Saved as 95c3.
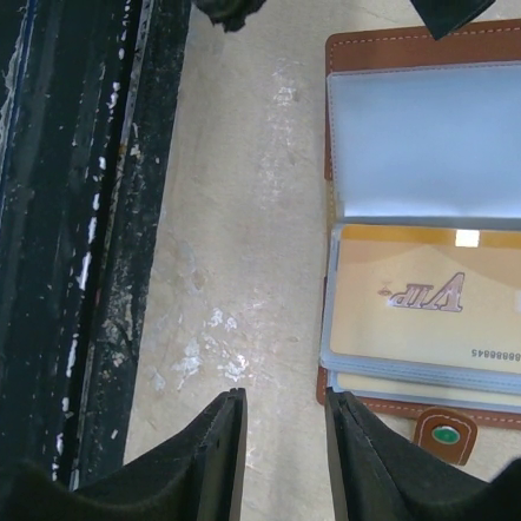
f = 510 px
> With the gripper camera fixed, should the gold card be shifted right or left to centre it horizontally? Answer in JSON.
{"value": "left"}
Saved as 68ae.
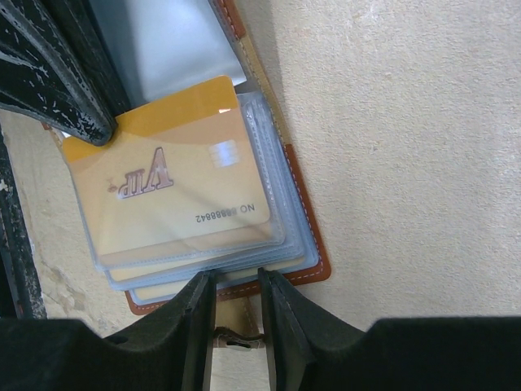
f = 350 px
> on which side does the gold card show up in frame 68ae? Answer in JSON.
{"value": "left"}
